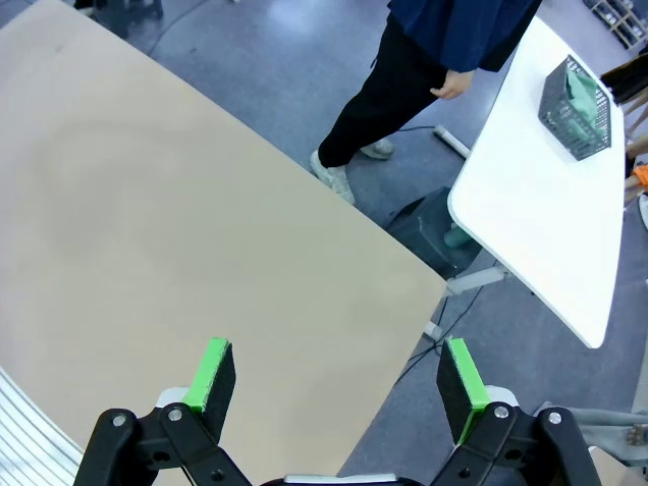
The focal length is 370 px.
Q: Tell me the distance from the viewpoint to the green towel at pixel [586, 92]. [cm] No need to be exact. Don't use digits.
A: eighty-four centimetres
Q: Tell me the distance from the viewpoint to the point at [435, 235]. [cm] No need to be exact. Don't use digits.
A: one hundred twenty-three centimetres
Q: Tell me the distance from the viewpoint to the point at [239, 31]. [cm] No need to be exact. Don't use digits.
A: one hundred seventy-nine centimetres
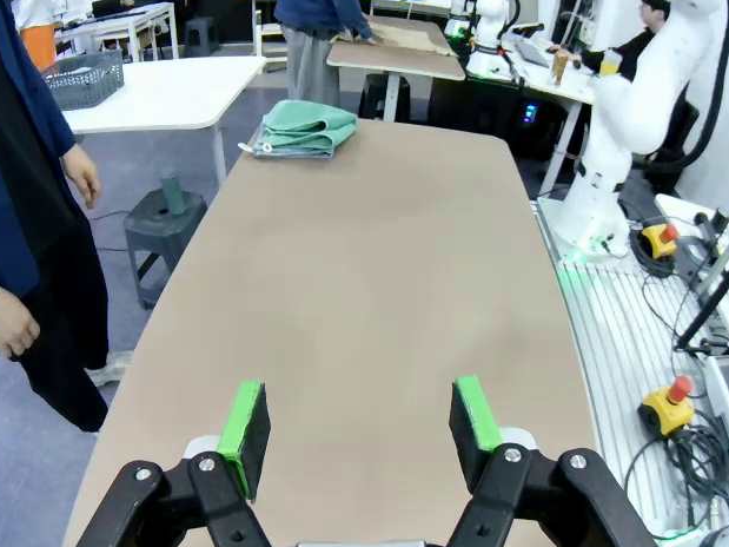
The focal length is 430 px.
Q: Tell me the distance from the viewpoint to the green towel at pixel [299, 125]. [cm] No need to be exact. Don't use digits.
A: eighty-seven centimetres
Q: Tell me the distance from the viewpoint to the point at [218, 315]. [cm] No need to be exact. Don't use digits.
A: fifty-five centimetres
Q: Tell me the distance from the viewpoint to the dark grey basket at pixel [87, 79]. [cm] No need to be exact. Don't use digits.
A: one hundred two centimetres
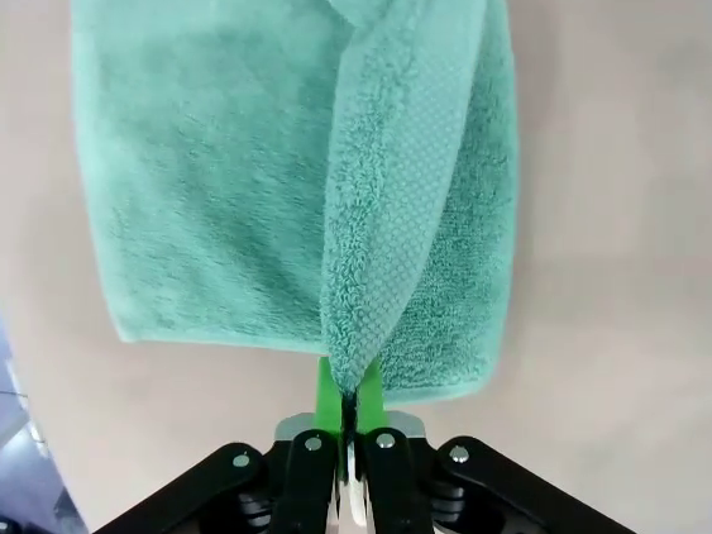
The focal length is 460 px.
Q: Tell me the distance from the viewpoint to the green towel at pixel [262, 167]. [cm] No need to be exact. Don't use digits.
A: nineteen centimetres
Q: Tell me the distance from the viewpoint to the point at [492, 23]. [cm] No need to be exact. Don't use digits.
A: sixteen centimetres
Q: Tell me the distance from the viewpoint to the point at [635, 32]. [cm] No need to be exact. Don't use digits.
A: sixteen centimetres
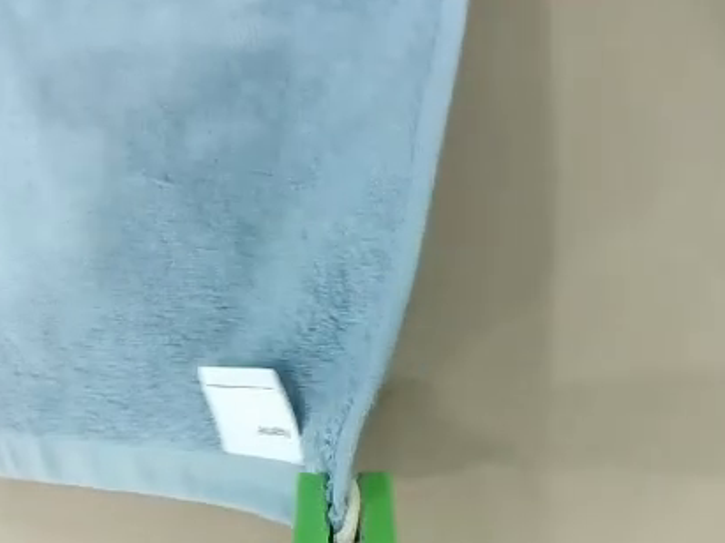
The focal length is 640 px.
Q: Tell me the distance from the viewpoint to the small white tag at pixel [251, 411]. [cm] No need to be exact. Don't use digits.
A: twenty centimetres
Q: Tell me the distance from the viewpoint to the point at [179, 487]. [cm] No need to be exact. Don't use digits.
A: twenty-one centimetres
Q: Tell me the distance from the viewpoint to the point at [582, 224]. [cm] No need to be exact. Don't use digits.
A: eighteen centimetres
